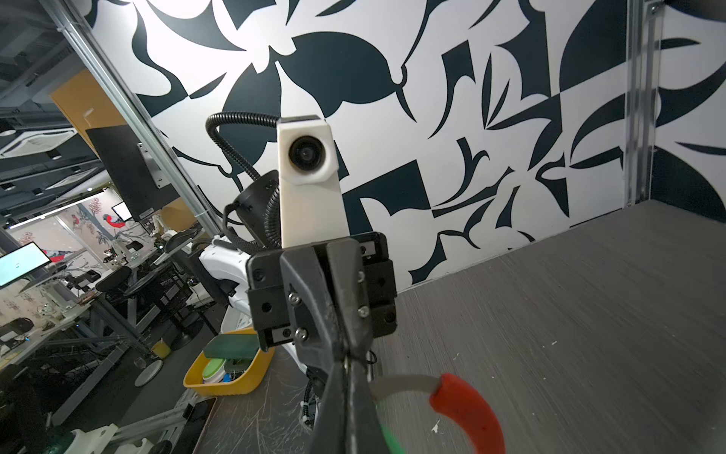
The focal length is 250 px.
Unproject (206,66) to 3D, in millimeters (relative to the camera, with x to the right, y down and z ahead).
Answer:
(-300, -328, 547)

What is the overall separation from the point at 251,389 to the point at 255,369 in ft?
0.155

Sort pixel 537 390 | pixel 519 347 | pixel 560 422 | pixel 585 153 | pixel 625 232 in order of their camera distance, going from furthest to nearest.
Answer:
pixel 585 153
pixel 625 232
pixel 519 347
pixel 537 390
pixel 560 422

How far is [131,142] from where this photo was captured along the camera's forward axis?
2.102ft

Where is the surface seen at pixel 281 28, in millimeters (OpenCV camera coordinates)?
(-130, -382, 515)

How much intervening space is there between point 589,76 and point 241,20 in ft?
2.415

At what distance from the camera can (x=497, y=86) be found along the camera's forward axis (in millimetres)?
556

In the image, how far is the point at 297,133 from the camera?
0.482 ft

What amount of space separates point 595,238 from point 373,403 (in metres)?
0.743

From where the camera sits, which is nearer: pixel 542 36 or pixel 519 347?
pixel 519 347

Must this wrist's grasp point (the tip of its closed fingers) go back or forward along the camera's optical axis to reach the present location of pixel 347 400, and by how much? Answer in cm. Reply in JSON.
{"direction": "back", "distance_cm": 2.1}

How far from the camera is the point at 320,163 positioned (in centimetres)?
15.9

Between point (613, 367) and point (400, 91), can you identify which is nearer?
point (613, 367)

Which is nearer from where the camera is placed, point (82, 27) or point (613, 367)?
point (613, 367)

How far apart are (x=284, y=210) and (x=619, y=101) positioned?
0.800m

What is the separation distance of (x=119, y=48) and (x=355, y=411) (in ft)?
2.577

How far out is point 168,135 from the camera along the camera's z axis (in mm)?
608

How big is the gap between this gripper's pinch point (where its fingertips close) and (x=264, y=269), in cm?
9.0

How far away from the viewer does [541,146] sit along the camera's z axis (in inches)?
23.90

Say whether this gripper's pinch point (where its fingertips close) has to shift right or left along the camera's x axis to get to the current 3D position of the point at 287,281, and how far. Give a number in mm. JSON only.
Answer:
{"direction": "left", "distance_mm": 32}

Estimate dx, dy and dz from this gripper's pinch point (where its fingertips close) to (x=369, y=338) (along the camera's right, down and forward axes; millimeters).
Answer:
(11, -8, 10)

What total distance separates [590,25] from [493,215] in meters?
0.398

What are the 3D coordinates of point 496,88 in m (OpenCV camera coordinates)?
(0.329, -0.290, 0.557)

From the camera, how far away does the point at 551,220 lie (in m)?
0.682

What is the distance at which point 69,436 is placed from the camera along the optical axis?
2.154 ft

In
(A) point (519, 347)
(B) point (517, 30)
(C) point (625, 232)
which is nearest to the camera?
(A) point (519, 347)

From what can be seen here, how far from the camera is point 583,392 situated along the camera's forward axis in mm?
371
